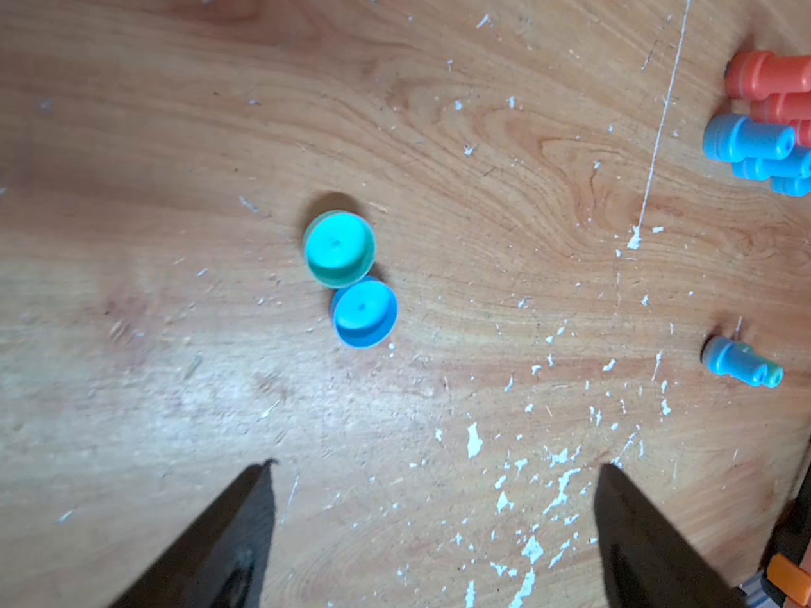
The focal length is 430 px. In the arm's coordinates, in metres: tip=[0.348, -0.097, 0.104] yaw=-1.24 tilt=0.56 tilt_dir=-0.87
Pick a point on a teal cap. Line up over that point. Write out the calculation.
Teal cap: pixel (339, 246)
Spot straight below the gripper: (317, 326)
Gap right in the image ~ 0.010 m
Gap up in the image ~ 0.029 m
Image right, in the arm's axes = (cos(yaw), sin(yaw)) = (cos(-1.24), sin(-1.24)) = (0.325, -0.946)
Image up, in the arm's axes = (-sin(yaw), cos(yaw)) = (0.946, 0.325)
Move = gap right * image right + gap up * image up = 0.010 * (0.325, -0.946) + 0.029 * (0.946, 0.325) = (0.031, 0.000) m
Target = tip + move = (0.348, -0.097) + (0.031, 0.000) = (0.379, -0.097) m
Length of the move = sqrt(0.031**2 + 0.000**2) = 0.031 m
Lined up before the move (within 0.02 m)? 0.031 >= 0.02, so no
